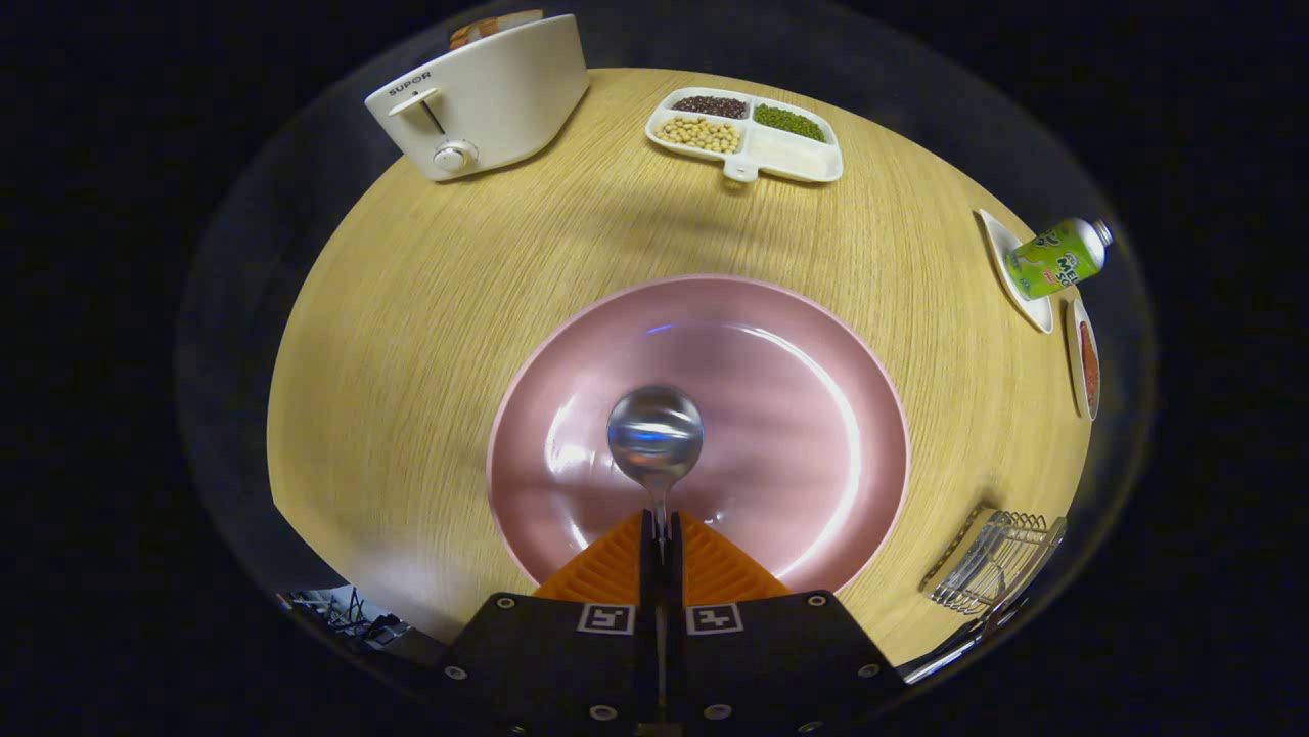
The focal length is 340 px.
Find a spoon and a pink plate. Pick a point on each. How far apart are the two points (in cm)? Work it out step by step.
Spoon: pixel (657, 428), depth ≈ 14.0 cm
Pink plate: pixel (798, 479), depth ≈ 15.9 cm
Offset across the image ≈ 8.2 cm
Depth offset = 15.9 - 14.0 = 1.9 cm
Distance = sqrt(offset across the image^2 + depth offset^2) = sqrt(8.2^2 + 1.9^2) = 8.4 cm
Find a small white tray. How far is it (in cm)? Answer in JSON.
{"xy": [774, 152], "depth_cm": 18.9}
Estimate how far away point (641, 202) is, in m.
0.193
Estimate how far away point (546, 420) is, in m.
0.156
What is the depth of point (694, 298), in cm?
15.7
